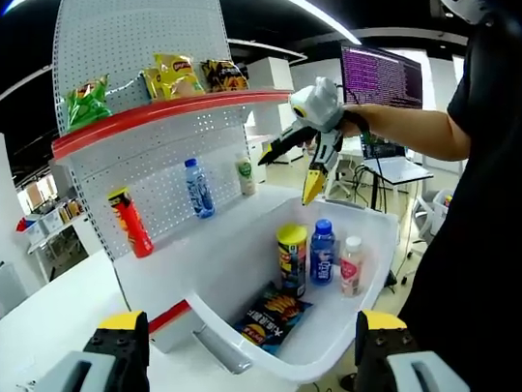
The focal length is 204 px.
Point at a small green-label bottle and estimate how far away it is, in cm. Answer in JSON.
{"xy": [246, 175], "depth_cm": 78.1}
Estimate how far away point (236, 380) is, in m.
0.344
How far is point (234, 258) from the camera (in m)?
0.445
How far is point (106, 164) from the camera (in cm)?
50.2
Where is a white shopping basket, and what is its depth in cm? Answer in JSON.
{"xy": [375, 238], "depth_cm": 42.5}
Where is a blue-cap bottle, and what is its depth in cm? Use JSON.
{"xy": [322, 252], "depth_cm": 47.6}
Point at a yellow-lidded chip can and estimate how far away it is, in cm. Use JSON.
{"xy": [290, 259], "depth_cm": 45.5}
